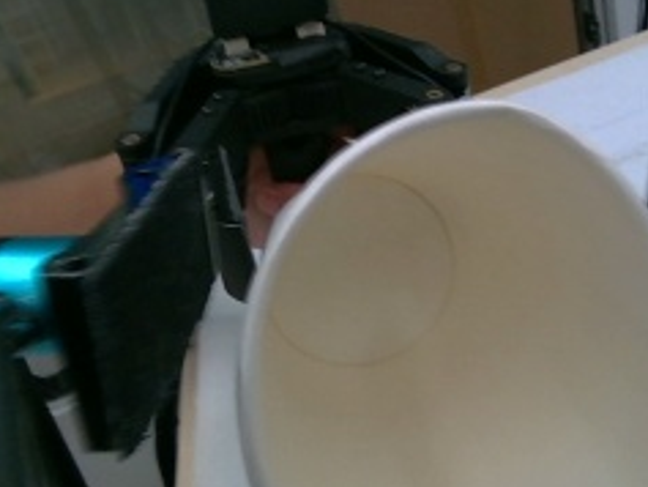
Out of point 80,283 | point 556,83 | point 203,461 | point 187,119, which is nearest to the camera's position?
point 80,283

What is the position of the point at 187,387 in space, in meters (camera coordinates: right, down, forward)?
(-0.077, 0.082, 0.354)

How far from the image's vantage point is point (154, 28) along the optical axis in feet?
5.597

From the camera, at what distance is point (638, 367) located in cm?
9.5

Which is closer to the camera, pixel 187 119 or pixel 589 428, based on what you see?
pixel 589 428

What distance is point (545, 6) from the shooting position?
67.56 inches

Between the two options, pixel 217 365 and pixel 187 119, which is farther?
pixel 217 365

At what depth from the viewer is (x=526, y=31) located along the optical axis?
5.682ft

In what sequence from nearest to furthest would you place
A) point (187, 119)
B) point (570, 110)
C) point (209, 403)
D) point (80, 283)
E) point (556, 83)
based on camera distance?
point (80, 283) < point (187, 119) < point (209, 403) < point (570, 110) < point (556, 83)

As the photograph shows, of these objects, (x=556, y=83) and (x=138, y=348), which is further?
(x=556, y=83)

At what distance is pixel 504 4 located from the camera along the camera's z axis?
1.681 meters

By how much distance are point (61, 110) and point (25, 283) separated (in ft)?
6.038

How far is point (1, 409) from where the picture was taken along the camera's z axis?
5.9cm

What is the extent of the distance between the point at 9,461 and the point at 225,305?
36.7 cm

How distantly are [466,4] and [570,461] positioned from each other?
5.765 feet

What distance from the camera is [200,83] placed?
0.206 metres

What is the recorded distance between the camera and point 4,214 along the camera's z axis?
32.7 centimetres

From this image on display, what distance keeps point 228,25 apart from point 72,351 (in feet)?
0.511

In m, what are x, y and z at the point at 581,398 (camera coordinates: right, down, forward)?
(0.045, 0.027, 0.101)

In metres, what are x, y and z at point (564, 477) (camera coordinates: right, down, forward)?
(0.042, 0.041, 0.101)

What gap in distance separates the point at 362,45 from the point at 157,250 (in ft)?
0.487

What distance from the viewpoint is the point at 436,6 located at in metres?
1.638
